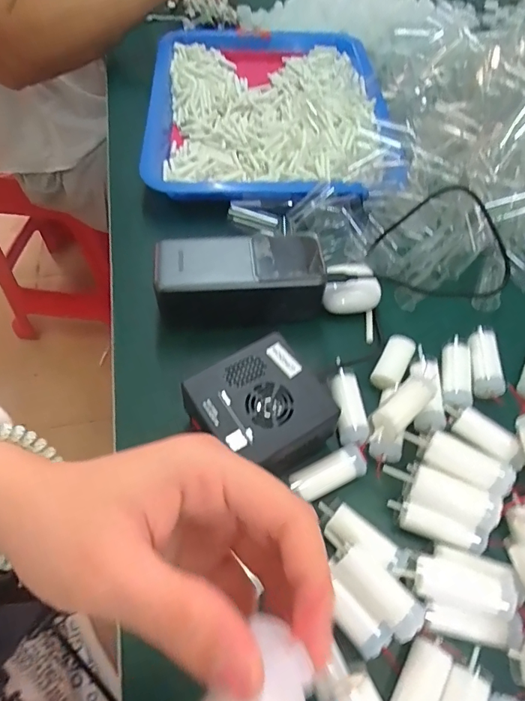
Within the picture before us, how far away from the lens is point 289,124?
1.624ft

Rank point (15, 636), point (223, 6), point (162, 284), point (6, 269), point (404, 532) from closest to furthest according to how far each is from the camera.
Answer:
point (15, 636), point (404, 532), point (162, 284), point (223, 6), point (6, 269)

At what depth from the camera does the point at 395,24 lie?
0.61 m

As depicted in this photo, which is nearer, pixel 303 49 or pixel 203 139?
pixel 203 139

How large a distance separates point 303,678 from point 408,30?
733mm

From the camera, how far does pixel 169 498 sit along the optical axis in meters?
0.15

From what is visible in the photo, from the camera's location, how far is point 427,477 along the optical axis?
0.906ft

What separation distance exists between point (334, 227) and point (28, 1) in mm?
423

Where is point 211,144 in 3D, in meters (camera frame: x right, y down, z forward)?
(-0.056, -0.228, 0.495)

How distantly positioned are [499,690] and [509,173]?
40.8 centimetres

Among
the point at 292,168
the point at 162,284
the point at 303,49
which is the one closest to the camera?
the point at 162,284

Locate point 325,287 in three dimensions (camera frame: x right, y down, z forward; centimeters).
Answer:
(5.1, -5.0, 35.9)

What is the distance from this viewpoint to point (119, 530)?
0.14 m

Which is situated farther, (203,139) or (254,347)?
(203,139)

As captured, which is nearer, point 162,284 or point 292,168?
point 162,284

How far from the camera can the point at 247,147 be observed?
48.1cm

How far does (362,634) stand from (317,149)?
416 mm

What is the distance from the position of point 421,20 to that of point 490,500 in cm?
63.7

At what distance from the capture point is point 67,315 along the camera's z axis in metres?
1.13

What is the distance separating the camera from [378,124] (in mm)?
482

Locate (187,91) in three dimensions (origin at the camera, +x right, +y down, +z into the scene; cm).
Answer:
(-8.7, -30.4, 52.5)

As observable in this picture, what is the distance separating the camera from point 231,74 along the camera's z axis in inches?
22.44

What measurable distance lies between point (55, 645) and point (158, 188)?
405 millimetres
